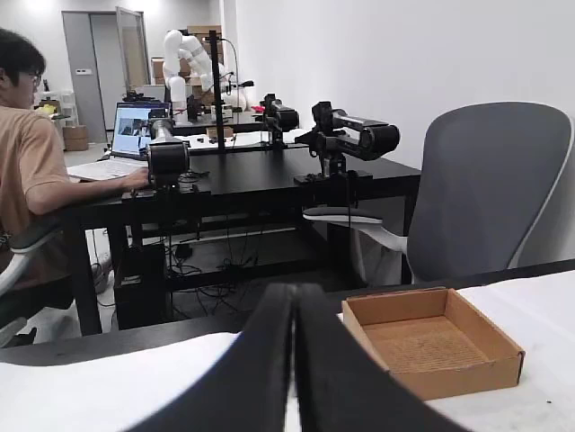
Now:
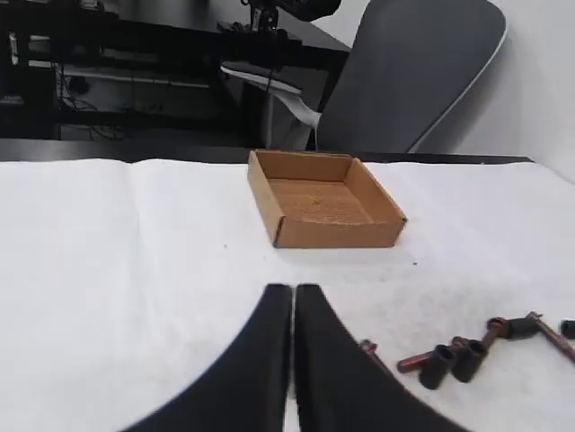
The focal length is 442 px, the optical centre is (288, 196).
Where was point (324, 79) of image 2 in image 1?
[403, 203]
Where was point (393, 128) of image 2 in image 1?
[487, 241]
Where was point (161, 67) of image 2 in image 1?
[251, 221]
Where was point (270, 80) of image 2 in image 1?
[350, 217]
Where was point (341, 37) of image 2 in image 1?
[409, 162]
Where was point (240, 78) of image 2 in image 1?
[322, 221]
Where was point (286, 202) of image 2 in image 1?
[388, 350]
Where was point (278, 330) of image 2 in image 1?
on the gripper
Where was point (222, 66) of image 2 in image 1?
[304, 214]
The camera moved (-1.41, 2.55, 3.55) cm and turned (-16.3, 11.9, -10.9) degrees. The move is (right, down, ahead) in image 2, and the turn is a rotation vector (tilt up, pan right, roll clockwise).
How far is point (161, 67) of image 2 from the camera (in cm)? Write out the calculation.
Match in image 1: (251, 221)
Lens distortion: small
Corrected for the turn = (251, 221) rotated by (16.3, -11.9, 10.9) degrees = (161, 75)
Shift in y = 75 - 67 = 8 px, too small to triangulate
Depth by eye ~ 278.5 cm
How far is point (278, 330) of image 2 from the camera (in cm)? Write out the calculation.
Match in image 1: it moves with the camera, so can't triangulate
Depth by eye ~ 9.0 cm
